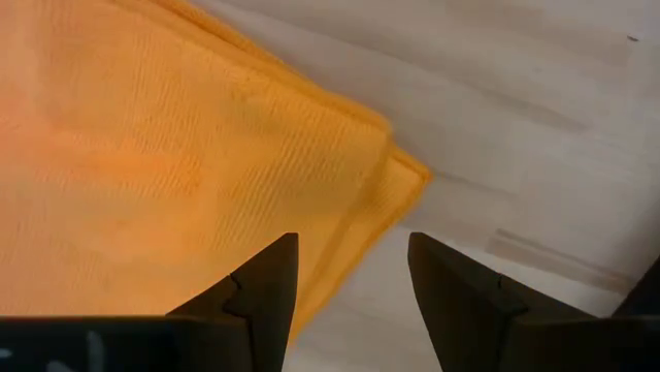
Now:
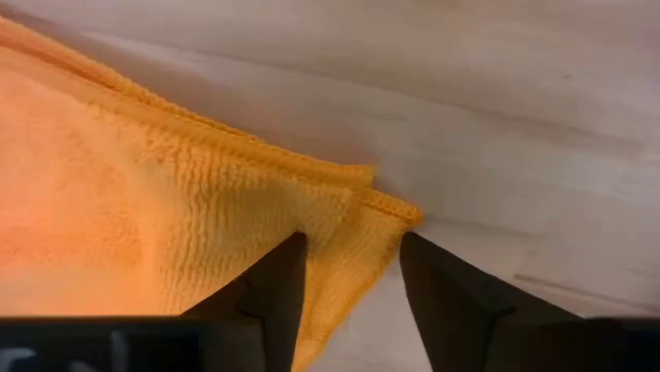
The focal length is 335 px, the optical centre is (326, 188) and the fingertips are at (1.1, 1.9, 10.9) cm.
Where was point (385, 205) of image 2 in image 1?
[406, 161]
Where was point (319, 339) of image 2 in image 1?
[332, 280]
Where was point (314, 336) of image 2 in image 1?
[329, 275]
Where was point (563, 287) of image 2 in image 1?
[538, 246]
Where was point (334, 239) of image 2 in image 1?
[363, 188]
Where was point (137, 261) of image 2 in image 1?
[202, 197]
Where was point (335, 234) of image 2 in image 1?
[364, 184]
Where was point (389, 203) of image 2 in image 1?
[408, 160]
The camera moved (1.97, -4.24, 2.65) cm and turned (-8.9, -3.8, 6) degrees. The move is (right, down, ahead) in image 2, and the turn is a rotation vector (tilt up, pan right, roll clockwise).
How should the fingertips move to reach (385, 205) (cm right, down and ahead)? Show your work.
Same point in image 1: (406, 161)
Lens distortion: small
Without the rotation = (406, 161) rotated by (8.9, 3.8, -6) degrees = (426, 97)
Disparity in y = 97 − 205 = -108 px
Pixels from centre = 97 − 188 = -91 px
Depth = (focal length × move down − pixels from centre × move ahead) ÷ disparity = (335 × (-4.24) − (-91) × 2.65) ÷ (-108) = (-1420.4 − (-241.15)) ÷ (-108) = -1179.25 ÷ (-108) = 10.9 cm
Right of the camera = (x − centre x) × depth ÷ focal length = (385 − 326) × 10.9 ÷ 335 = 1.9 cm
Down from the camera = (y − centre y) × depth ÷ focal length = (205 − 188) × 10.9 ÷ 335 = 0.6 cm
Offset = (right, down, depth) − fingertips = (1.9, 0.6, 10.9) − (1.1, 1.9, 10.9) = (0.8, -1.3, 0.0) cm
Would closing now pinch that exact spot? maybe
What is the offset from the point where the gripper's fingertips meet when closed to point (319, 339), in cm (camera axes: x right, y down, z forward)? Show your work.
Same point in image 1: (332, 280)
Lens distortion: small
Without the rotation = (332, 280) rotated by (8.9, 3.8, -6) degrees = (360, 224)
Disparity in y = 224 − 339 = -115 px
Pixels from centre = 224 − 188 = 36 px
Depth = (focal length × move down − pixels from centre × move ahead) ÷ disparity = (335 × (-4.24) − 36 × 2.65) ÷ (-115) = (-1420.4 − 95.4) ÷ (-115) = -1515.8 ÷ (-115) = 13.2 cm
Right of the camera = (x − centre x) × depth ÷ focal length = (319 − 326) × 13.2 ÷ 335 = -0.3 cm
Down from the camera = (y − centre y) × depth ÷ focal length = (339 − 188) × 13.2 ÷ 335 = 5.9 cm
Offset = (right, down, depth) − fingertips = (-0.3, 5.9, 13.2) − (1.1, 1.9, 10.9) = (-1.4, 4.0, 2.3) cm
Would closing now pinch that exact spot? no
